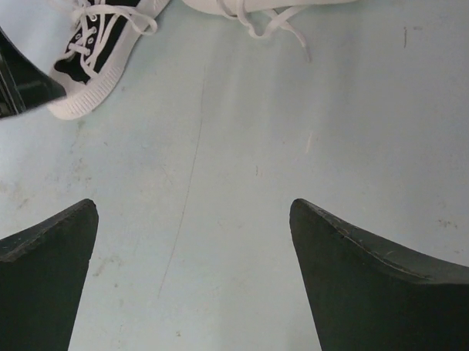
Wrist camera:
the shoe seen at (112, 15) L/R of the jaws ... Left
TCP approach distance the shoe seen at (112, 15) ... 0.31m
